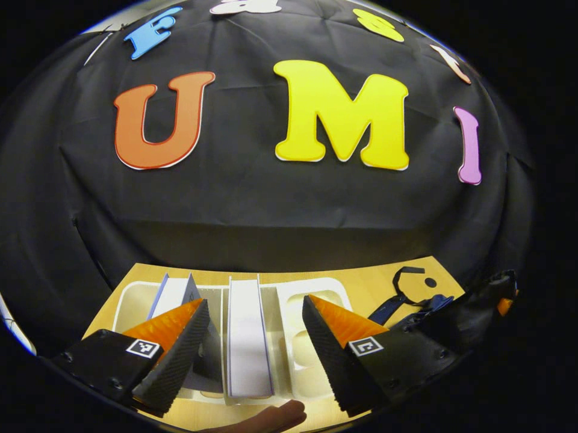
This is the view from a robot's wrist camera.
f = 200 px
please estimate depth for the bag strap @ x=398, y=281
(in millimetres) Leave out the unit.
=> 478
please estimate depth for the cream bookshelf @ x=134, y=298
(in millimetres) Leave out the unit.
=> 191
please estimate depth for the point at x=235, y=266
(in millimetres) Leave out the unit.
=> 498
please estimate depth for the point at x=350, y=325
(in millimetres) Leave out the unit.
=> 95
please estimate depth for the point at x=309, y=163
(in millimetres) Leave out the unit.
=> 397
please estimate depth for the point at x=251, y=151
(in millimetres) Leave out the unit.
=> 376
